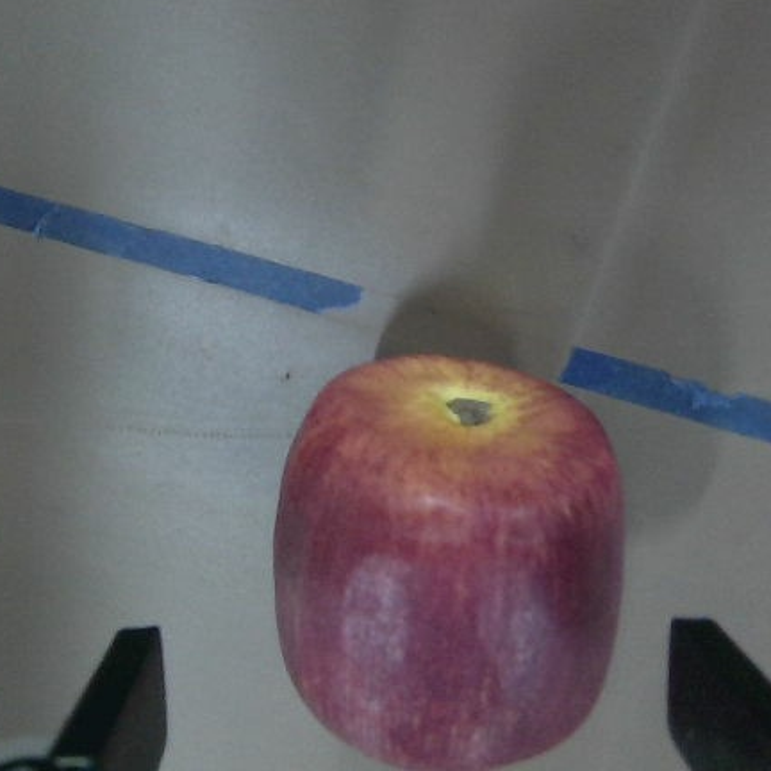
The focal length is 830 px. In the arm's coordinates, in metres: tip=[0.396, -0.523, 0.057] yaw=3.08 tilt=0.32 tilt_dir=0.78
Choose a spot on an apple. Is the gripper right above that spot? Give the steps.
Apple: at (450, 559)
Where the gripper would land: (410, 641)
Offset right in the image ~ 0.008 m
Offset up in the image ~ 0.026 m
Image right, in the arm's axes = (cos(yaw), sin(yaw)) = (cos(3.08), sin(3.08)) = (-0.998, 0.062)
Image up, in the arm's axes = (-sin(yaw), cos(yaw)) = (-0.062, -0.998)
Move = offset right * image right + offset up * image up = 0.008 * (-0.998, 0.062) + 0.026 * (-0.062, -0.998) = (-0.010, -0.025) m
Goal = tip + move = (0.396, -0.523) + (-0.010, -0.025) = (0.386, -0.548) m
Length of the move = sqrt((-0.010)**2 + (-0.025)**2) = 0.027 m
Lined up (within 0.02 m)? 0.027 >= 0.02, so no
